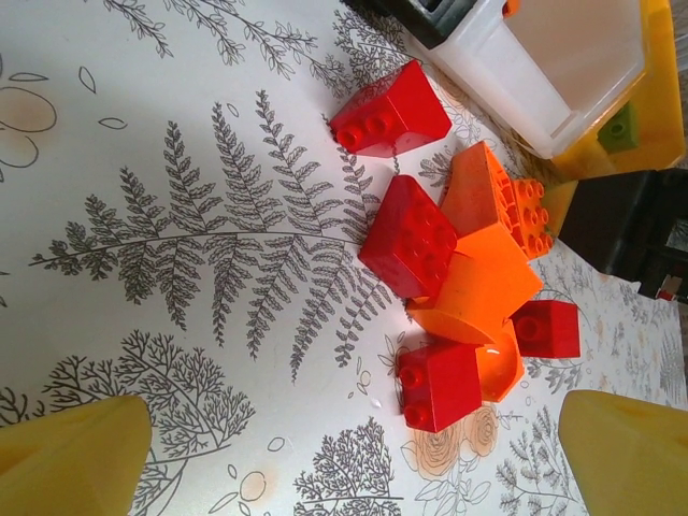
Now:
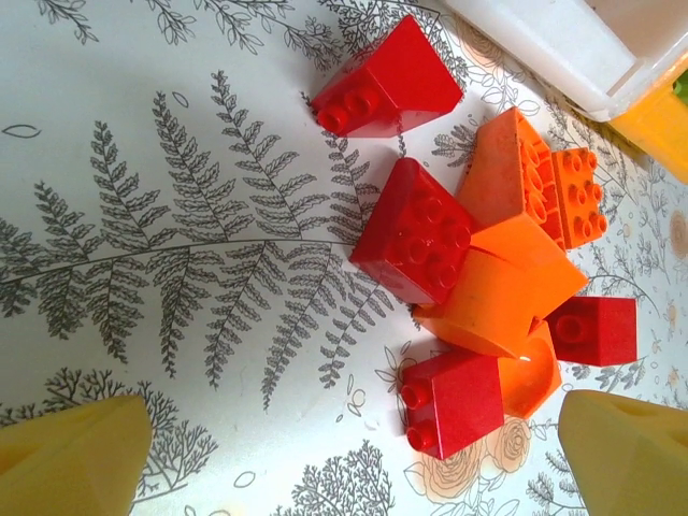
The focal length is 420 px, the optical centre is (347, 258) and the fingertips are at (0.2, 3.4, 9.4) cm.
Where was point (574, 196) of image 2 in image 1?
[528, 217]
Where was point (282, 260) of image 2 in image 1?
[307, 252]
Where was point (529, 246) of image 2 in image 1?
[501, 251]
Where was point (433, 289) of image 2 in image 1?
[429, 283]
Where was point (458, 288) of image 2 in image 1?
[446, 284]
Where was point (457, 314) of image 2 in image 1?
[446, 306]
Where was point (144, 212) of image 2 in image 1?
[203, 200]
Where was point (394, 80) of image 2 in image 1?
[405, 108]
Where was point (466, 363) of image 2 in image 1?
[453, 349]
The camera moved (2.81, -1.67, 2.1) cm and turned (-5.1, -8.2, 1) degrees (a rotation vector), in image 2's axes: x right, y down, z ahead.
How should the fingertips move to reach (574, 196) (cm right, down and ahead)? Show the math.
Match in image 1: (528, 217)
Lens distortion: small
Without the rotation = (528, 217) rotated by (5.1, 8.2, -1) degrees = (607, 170)
Shift in x = 607 − 574 = 33 px
Pixels from centre = 607 − 347 = 260 px
Depth = (focal length × move right − pixels from centre × move ahead) / shift = (420 × 2.81 − 260 × 2.1) / 33 = (1180.2 − 546) / 33 = 634.2 / 33 = 19.2 cm
Right of the camera = (x − centre x) × depth / focal length = (574 − 347) × 19.2 / 420 = 10.4 cm
Down from the camera = (y − centre y) × depth / focal length = (196 − 258) × 19.2 / 420 = -2.8 cm
Offset = (right, down, depth) − fingertips = (10.4, -2.8, 19.2) − (0.2, 3.4, 9.4) = (10.2, -6.2, 9.8) cm
Between the fingers? no
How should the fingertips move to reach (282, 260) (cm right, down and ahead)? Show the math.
Match in image 1: (307, 252)
Lens distortion: small
Without the rotation = (307, 252) rotated by (5.1, 8.2, -1) degrees = (367, 215)
Shift in x = 367 − 282 = 85 px
Pixels from centre = 367 − 347 = 20 px
Depth = (focal length × move right − pixels from centre × move ahead) / shift = (420 × 2.81 − 20 × 2.1) / 85 = (1180.2 − 42) / 85 = 1138.2 / 85 = 13.4 cm
Right of the camera = (x − centre x) × depth / focal length = (282 − 347) × 13.4 / 420 = -2.1 cm
Down from the camera = (y − centre y) × depth / focal length = (260 − 258) × 13.4 / 420 = 0.1 cm
Offset = (right, down, depth) − fingertips = (-2.1, 0.1, 13.4) − (0.2, 3.4, 9.4) = (-2.3, -3.3, 4.0) cm
Between the fingers? no
